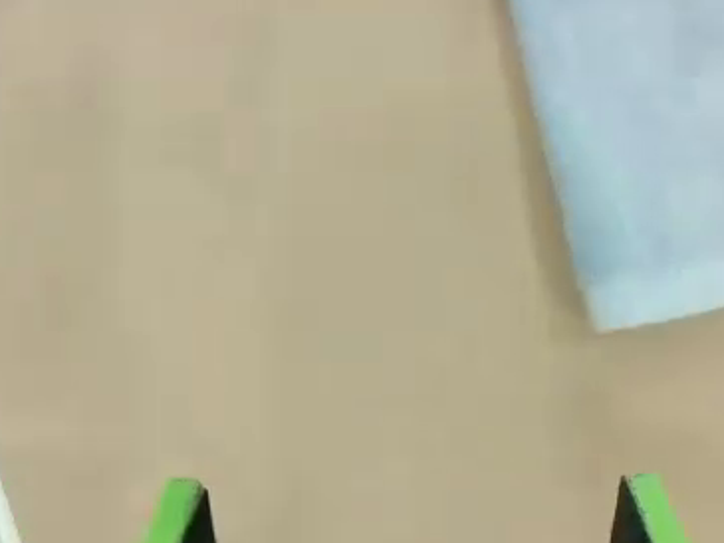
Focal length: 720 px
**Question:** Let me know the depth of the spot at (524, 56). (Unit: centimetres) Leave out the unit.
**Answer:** 30.3

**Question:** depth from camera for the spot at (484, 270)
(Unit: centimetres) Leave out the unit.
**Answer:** 31.2

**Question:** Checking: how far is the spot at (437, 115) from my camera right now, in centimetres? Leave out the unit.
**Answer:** 31.2

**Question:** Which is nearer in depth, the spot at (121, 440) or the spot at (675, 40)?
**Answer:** spot at (675, 40)

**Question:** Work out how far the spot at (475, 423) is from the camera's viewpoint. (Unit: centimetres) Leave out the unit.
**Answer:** 31.6

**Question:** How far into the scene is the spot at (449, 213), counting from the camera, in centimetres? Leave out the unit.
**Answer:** 31.4

